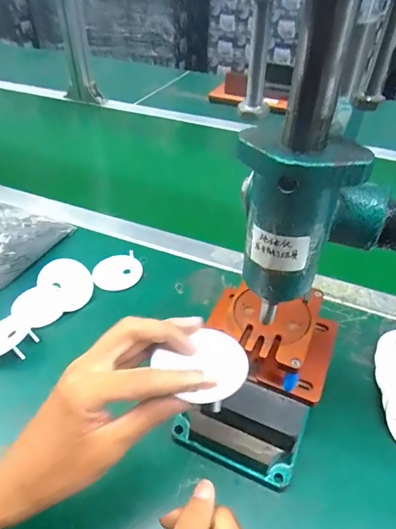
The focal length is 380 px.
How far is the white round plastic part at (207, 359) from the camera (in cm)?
26.3
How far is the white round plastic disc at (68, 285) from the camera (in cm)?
46.8
